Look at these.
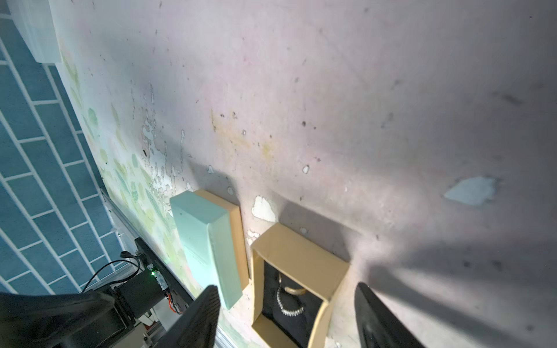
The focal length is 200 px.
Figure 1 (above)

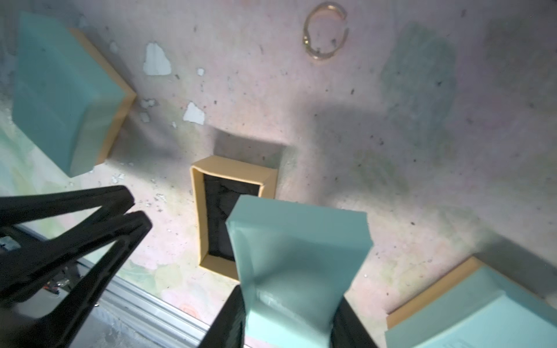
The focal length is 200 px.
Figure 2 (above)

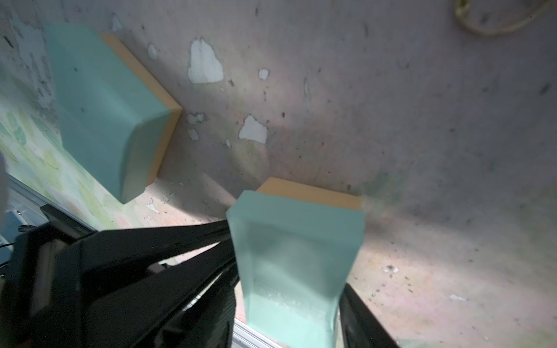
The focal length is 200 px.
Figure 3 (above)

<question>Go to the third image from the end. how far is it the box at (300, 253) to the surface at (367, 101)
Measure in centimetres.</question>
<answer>7 centimetres</answer>
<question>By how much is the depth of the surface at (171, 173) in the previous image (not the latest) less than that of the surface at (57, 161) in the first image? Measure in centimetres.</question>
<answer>27 centimetres</answer>
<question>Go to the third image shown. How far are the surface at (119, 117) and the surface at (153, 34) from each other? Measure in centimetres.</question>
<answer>4 centimetres</answer>
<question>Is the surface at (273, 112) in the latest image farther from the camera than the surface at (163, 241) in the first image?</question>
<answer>Nope</answer>
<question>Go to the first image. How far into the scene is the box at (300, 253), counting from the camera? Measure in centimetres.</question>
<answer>10 centimetres</answer>
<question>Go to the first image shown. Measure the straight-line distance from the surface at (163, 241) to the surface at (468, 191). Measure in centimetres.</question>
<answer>36 centimetres</answer>
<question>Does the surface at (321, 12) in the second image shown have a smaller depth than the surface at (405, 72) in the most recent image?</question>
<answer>Nope</answer>
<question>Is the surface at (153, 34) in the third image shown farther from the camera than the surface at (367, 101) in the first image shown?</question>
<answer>Yep</answer>
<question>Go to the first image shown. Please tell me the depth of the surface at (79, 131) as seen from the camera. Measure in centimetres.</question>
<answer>43 centimetres</answer>
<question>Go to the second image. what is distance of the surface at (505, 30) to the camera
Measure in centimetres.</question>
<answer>8 centimetres</answer>
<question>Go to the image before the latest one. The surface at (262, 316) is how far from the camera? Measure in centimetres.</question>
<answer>9 centimetres</answer>
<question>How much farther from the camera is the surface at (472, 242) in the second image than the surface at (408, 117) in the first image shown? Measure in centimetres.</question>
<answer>5 centimetres</answer>
